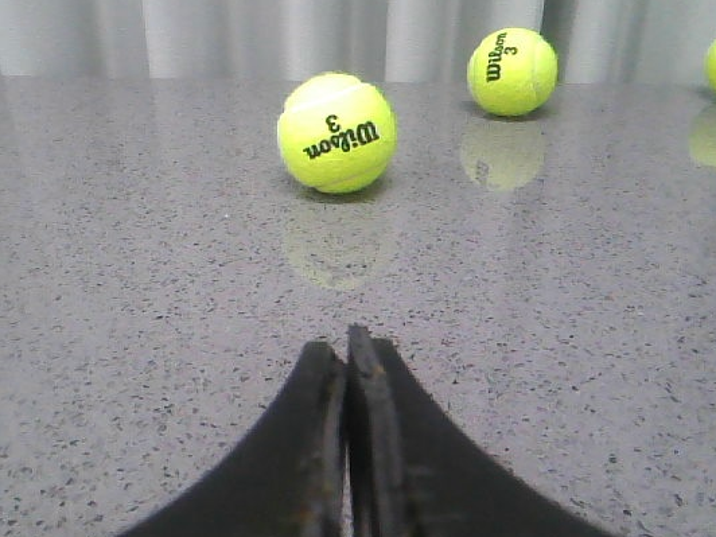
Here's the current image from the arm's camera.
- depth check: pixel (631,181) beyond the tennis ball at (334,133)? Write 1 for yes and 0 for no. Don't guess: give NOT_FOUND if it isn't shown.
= 1
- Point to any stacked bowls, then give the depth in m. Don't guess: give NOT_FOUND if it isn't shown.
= NOT_FOUND
